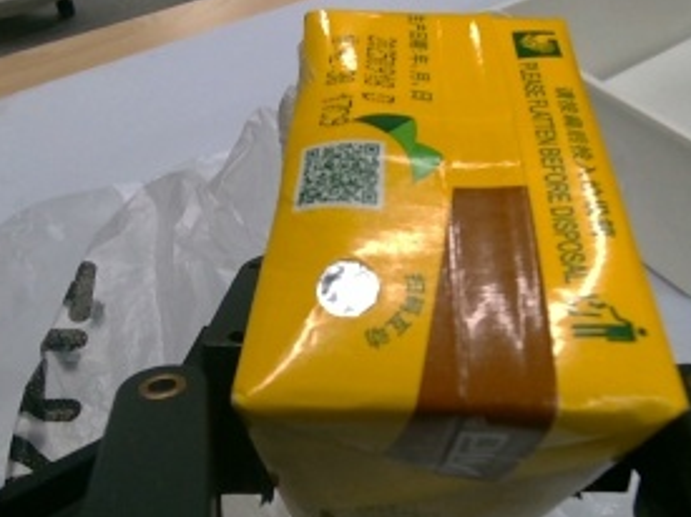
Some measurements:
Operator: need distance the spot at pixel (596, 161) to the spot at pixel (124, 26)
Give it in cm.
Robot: 49.2
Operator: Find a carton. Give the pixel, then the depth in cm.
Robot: (440, 272), 6.7 cm
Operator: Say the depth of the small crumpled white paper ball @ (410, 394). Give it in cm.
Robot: no small crumpled white paper ball in view
